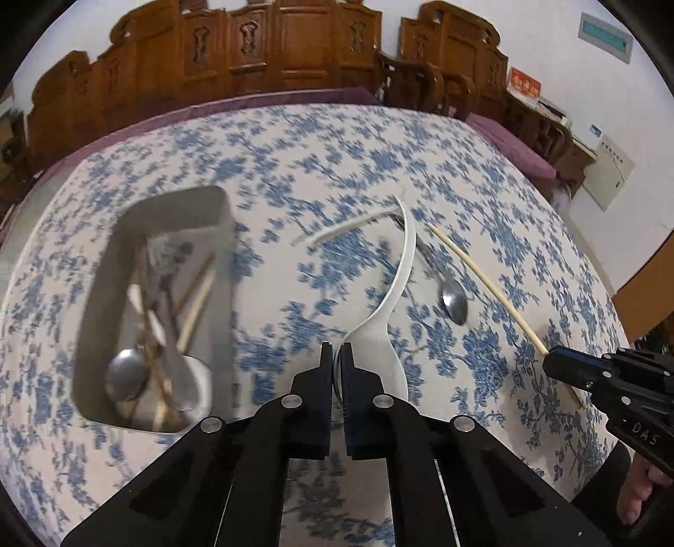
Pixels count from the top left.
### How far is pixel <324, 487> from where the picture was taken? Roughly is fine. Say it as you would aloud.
fourteen centimetres

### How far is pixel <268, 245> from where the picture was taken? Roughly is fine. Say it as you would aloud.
twenty-four centimetres

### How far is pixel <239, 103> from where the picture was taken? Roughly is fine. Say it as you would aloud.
seventy-eight centimetres

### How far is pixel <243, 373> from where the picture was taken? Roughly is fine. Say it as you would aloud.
eighteen centimetres

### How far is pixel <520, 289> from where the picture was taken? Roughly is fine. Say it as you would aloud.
twenty-five centimetres

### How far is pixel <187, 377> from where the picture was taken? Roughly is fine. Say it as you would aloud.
fifteen centimetres

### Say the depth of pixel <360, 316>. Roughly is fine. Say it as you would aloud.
twenty-one centimetres

